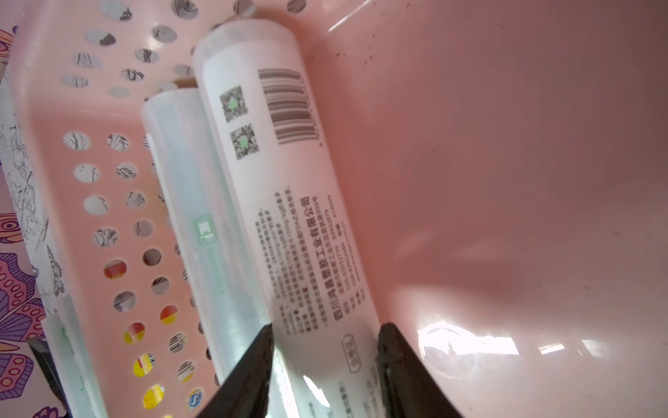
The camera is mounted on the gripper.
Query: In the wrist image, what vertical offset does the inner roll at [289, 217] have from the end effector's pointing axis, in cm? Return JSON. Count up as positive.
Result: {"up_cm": 4.6}
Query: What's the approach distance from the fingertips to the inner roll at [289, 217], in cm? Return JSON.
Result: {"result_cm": 1.2}
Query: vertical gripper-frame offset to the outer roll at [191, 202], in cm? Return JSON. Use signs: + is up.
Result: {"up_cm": 3.9}
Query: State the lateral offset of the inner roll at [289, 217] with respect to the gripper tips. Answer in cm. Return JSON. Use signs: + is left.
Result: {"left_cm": 1.5}
